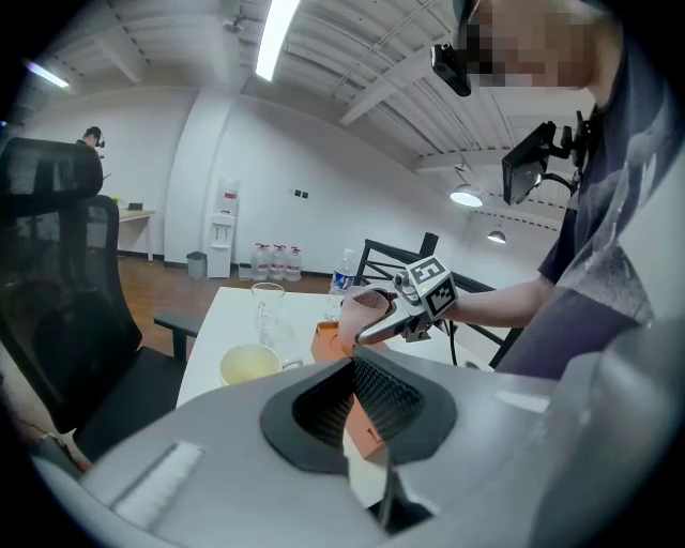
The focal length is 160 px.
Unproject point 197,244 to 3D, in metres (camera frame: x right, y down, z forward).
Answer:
(-2.049, -0.350, 1.738)

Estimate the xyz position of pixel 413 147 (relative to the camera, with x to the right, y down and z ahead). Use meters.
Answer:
(1.321, -2.449, 2.629)

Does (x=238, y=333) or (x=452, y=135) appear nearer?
(x=238, y=333)

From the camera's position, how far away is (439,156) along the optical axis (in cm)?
250.3

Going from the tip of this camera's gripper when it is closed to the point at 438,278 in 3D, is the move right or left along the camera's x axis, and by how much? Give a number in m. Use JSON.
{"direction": "right", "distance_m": 0.130}

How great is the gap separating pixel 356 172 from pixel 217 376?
3103 mm

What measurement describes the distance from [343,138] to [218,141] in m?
1.909

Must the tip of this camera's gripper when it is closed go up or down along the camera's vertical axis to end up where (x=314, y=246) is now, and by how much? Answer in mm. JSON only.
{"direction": "up", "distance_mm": 459}

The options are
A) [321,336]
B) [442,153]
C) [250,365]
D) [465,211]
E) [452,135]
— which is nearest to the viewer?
[250,365]

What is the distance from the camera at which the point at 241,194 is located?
199.3cm

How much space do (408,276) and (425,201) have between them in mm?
4006

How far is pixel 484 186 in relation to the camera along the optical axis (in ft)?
9.360

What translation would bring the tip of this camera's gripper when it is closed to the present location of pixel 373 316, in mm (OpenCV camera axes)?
(34, 23, 148)

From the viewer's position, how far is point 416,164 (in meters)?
2.969

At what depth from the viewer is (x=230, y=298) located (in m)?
0.436

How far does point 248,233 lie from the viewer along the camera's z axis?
87.62 inches

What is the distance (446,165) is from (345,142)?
1.877 meters

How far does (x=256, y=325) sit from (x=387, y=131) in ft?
11.513

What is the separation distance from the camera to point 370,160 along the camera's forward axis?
2627 mm

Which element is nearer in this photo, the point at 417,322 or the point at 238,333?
the point at 417,322

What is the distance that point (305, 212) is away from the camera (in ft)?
8.201

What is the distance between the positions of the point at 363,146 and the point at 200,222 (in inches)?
112.97

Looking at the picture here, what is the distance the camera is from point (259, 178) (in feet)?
6.666

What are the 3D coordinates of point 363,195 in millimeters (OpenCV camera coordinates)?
(297, -1373, 2804)

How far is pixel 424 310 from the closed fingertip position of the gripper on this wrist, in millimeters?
163

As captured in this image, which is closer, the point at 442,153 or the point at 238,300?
the point at 238,300

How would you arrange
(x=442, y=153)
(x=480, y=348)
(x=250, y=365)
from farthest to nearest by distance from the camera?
(x=480, y=348) > (x=442, y=153) > (x=250, y=365)
